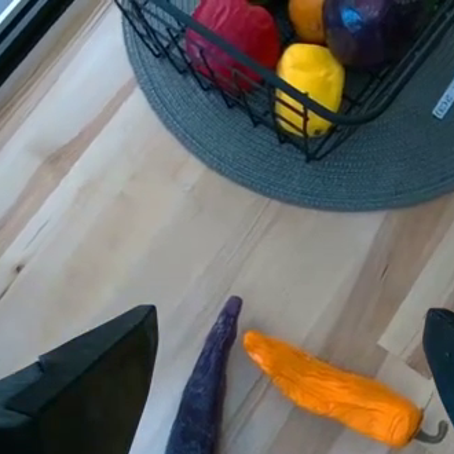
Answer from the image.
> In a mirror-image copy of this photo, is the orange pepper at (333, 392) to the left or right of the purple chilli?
Left.
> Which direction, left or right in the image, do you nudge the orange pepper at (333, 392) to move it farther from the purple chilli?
Right.
